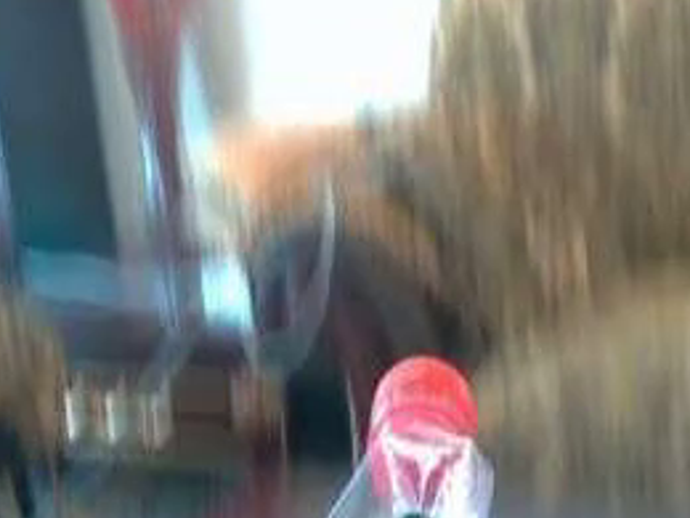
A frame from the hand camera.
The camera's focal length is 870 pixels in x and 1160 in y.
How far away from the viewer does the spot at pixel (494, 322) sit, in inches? Approximately 55.0 inches.
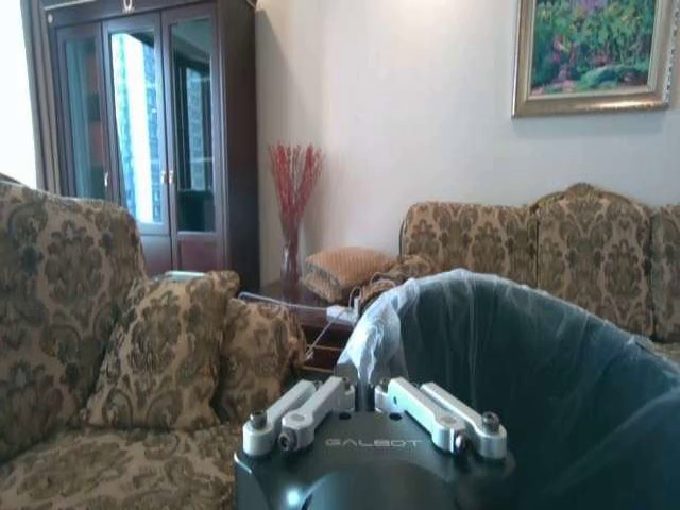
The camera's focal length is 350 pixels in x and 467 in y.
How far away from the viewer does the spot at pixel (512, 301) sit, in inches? Approximately 10.2 inches.
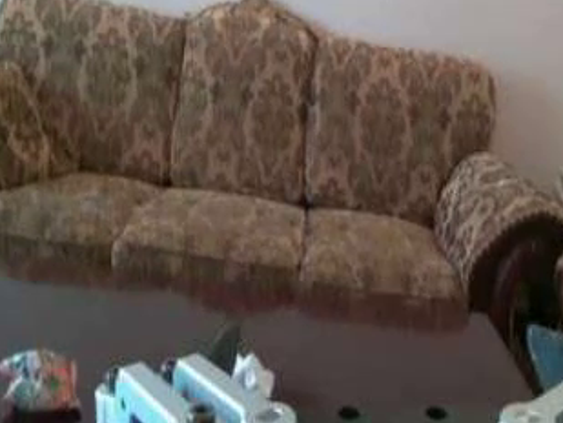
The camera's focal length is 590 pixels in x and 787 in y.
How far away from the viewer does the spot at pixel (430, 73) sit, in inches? Approximately 94.2 inches.
